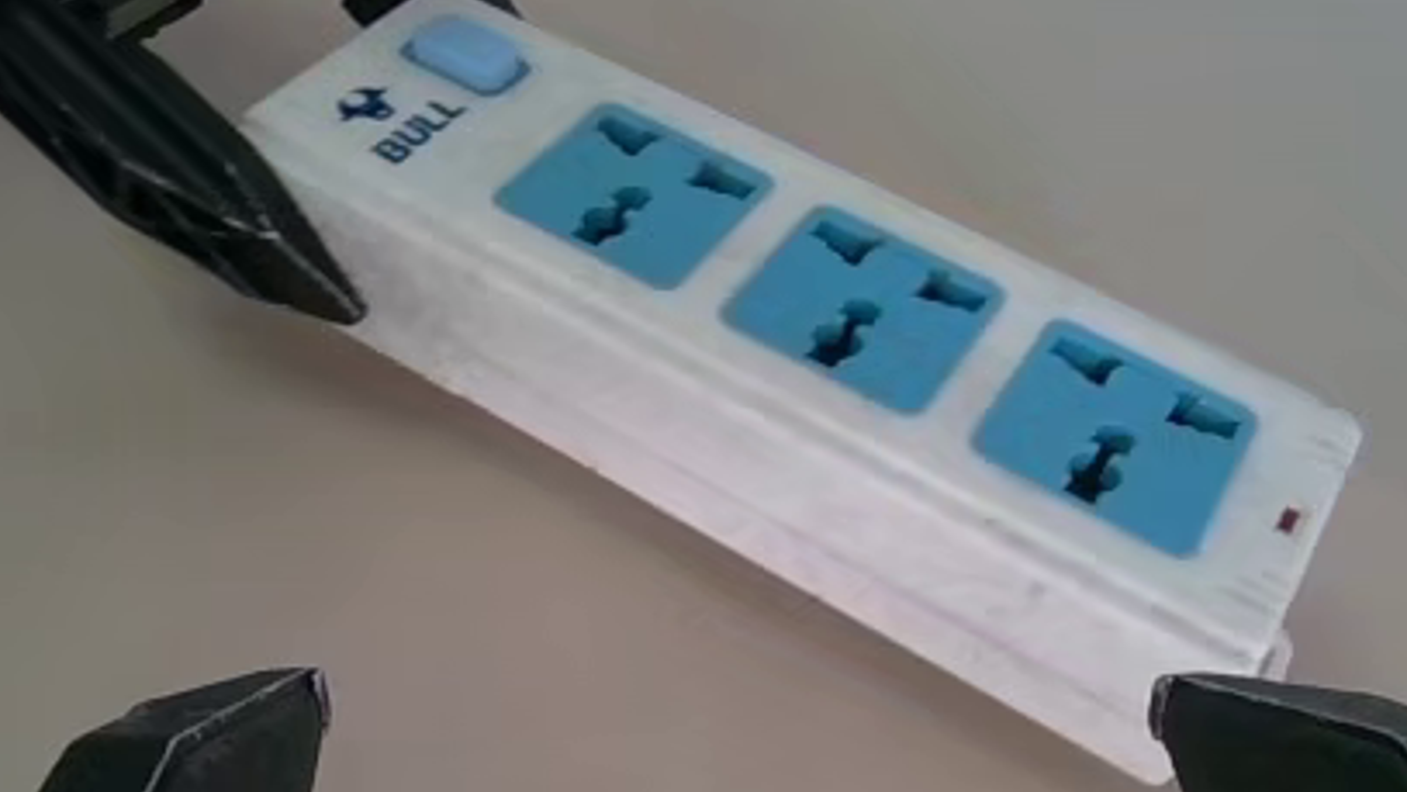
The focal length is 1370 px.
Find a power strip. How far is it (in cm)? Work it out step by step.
Pixel: (1004, 468)
Opposite edges: (262, 105), (1285, 617)
Size in pixels = sqrt((1285 - 262)^2 + (617 - 105)^2) = 1144 px
Physical size ≈ 19.1 cm
Distance = focal length * physical size / size in pixels = 1370 * 19.1 / 1144 = 22.9 cm
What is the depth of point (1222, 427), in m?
0.232
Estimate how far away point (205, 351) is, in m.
0.275
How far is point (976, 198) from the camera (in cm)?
32.5
